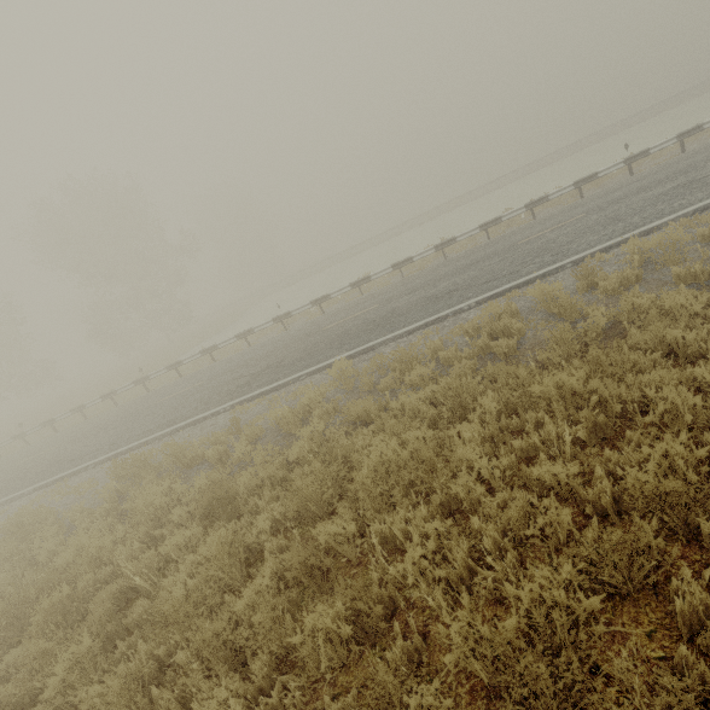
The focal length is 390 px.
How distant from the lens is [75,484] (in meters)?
11.5

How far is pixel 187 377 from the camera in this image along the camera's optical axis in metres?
18.2

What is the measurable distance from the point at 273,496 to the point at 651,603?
4.70m

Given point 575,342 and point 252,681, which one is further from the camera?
point 575,342

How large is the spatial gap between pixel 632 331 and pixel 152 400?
1683cm

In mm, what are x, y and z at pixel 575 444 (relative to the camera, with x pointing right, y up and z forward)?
(2626, -1064, 4580)

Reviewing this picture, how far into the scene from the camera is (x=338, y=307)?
57.9 ft

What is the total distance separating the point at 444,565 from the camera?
351cm

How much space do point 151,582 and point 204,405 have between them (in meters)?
7.23

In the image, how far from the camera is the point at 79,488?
35.8 ft

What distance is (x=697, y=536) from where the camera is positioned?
3.15 meters

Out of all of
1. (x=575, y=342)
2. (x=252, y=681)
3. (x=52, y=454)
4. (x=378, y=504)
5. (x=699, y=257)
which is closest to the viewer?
(x=252, y=681)

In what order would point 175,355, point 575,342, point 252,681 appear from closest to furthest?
point 252,681 < point 575,342 < point 175,355

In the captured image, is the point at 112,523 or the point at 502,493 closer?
the point at 502,493

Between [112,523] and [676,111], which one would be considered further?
[676,111]

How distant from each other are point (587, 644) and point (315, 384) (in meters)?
7.86

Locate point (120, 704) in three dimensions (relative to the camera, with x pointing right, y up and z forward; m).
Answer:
(-2.15, -3.20, 3.68)

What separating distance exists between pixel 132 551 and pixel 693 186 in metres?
15.3

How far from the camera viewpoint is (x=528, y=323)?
7.69 metres

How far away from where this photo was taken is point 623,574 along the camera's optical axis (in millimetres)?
2917
